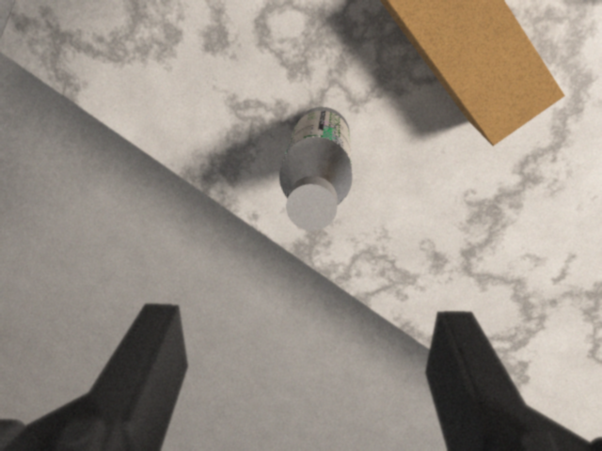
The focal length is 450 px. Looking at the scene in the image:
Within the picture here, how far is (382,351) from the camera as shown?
1288 mm

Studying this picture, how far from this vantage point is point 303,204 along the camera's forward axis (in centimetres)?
26.3

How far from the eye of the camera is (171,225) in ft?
3.78

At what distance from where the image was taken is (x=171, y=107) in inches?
15.73

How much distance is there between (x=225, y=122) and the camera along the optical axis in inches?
15.82

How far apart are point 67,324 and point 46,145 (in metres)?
0.56

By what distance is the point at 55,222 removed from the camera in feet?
3.86

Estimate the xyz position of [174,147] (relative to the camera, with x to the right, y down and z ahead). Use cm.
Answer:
(-11.7, -7.3, 41.6)

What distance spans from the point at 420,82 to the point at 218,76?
0.17m

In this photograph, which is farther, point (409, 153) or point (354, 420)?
point (354, 420)

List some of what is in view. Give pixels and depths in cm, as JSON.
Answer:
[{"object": "box", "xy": [480, 60], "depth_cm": 29.8}, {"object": "bottle", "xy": [317, 168], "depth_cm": 27.8}]

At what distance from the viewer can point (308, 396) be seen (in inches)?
54.92

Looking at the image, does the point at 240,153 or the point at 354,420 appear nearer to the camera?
the point at 240,153

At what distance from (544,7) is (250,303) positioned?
103.6 centimetres

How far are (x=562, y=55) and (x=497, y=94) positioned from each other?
0.322 feet

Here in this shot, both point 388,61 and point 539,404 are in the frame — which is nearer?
point 388,61

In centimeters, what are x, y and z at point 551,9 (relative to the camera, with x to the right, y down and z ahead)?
(19.0, -16.4, 34.1)

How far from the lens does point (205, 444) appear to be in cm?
154.0
